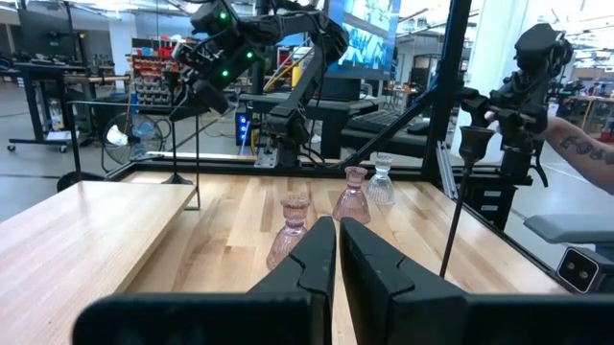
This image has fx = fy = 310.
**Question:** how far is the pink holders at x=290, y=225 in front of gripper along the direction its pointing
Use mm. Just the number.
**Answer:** 254

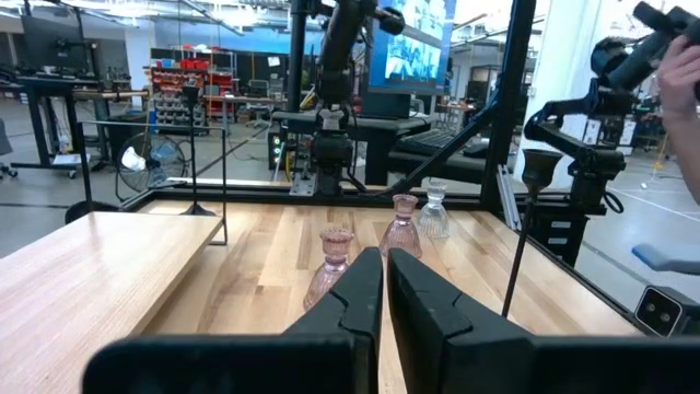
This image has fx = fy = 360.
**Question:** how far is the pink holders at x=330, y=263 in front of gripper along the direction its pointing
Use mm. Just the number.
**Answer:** 253

